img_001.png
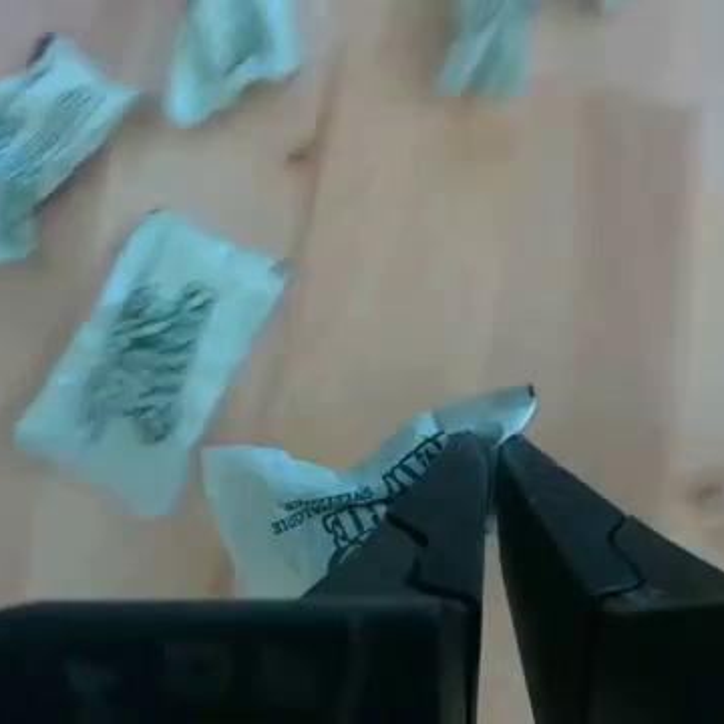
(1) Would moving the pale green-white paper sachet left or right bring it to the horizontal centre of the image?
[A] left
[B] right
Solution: B
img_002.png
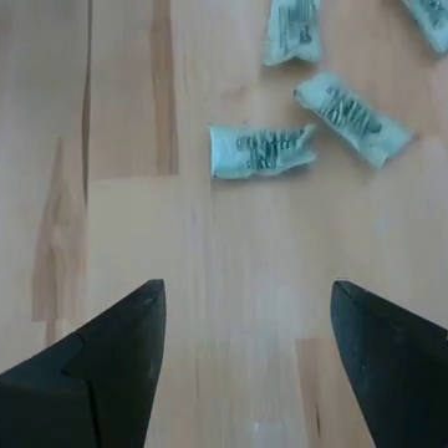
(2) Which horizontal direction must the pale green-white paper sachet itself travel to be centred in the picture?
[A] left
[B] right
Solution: A
